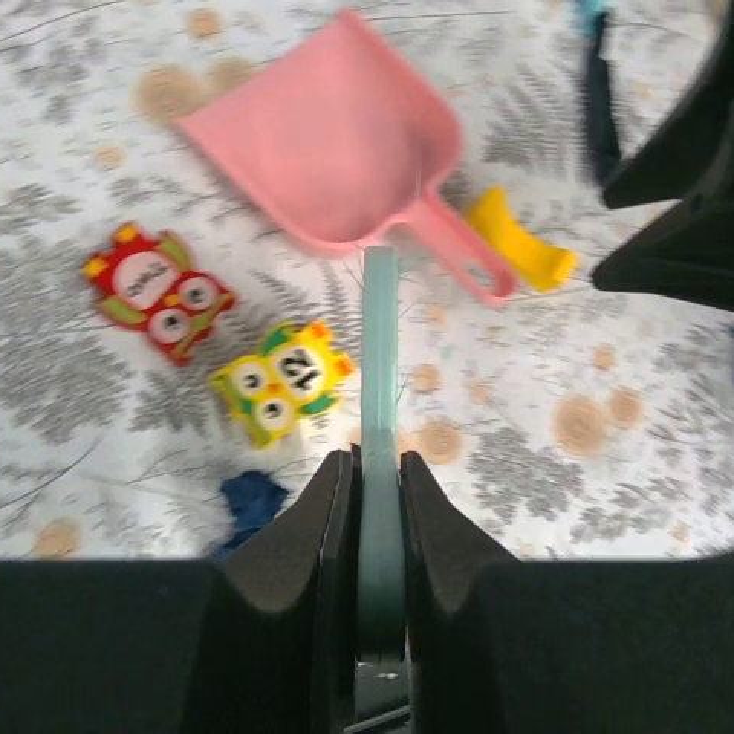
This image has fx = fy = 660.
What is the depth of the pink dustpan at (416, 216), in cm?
40.3
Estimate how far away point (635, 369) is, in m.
0.47
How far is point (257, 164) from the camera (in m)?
0.39
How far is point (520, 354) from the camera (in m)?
0.44
